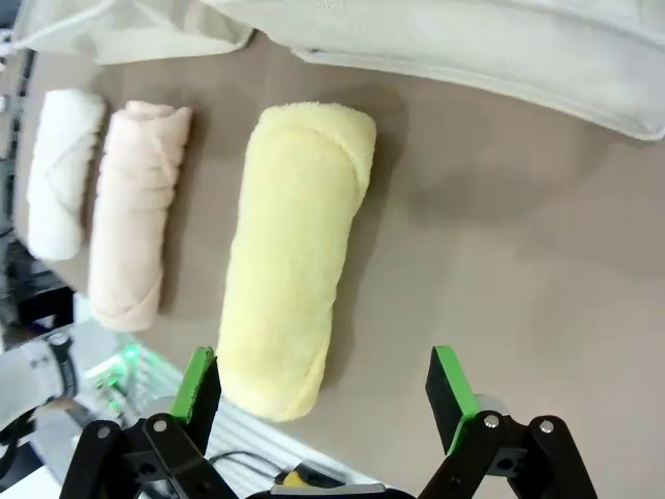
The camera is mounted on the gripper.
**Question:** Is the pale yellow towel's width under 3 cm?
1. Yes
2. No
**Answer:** 2

